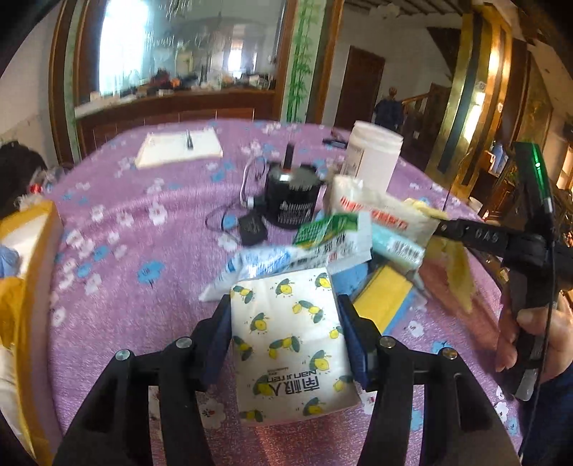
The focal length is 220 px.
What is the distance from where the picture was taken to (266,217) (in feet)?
0.801

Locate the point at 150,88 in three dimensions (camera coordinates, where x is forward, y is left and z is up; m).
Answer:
(0.820, 0.741, 0.842)

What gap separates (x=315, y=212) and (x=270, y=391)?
9.03 inches

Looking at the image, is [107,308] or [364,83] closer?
[107,308]

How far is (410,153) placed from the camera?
2.852m

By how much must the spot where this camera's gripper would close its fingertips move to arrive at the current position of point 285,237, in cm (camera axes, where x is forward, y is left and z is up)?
(10.0, 0.0, 3.9)

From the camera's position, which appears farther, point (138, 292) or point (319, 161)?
point (319, 161)

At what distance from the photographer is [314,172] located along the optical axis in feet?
0.782

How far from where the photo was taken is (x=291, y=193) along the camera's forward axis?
214mm

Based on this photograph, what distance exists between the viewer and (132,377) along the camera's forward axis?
5.2 centimetres

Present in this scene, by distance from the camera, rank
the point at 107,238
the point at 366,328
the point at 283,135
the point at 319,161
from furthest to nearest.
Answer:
the point at 283,135 > the point at 319,161 > the point at 107,238 > the point at 366,328

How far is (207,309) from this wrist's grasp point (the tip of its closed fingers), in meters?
0.066

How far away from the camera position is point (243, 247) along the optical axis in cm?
21.1

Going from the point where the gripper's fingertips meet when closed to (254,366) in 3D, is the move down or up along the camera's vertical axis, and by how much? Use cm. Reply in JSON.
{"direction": "down", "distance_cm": 2.0}

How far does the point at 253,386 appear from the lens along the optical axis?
0.080 m

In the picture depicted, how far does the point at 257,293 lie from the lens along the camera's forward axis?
0.350 ft

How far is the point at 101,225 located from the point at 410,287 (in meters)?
0.324

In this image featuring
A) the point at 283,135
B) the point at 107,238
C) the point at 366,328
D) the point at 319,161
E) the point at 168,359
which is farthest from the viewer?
the point at 283,135

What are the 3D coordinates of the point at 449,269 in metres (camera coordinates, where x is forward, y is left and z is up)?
(0.179, -0.169, -0.029)

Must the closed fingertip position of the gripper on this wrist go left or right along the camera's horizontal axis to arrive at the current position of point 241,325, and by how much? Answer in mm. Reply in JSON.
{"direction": "left", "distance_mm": 21}

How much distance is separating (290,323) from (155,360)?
61mm

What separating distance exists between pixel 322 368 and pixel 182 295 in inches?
4.96

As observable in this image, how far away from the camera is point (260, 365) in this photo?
8.5cm

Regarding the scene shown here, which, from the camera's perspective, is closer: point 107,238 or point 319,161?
point 107,238

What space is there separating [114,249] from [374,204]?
0.896 ft

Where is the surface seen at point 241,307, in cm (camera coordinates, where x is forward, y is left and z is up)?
(10.3, 2.2, -3.2)

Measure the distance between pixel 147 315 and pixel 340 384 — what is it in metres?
0.144
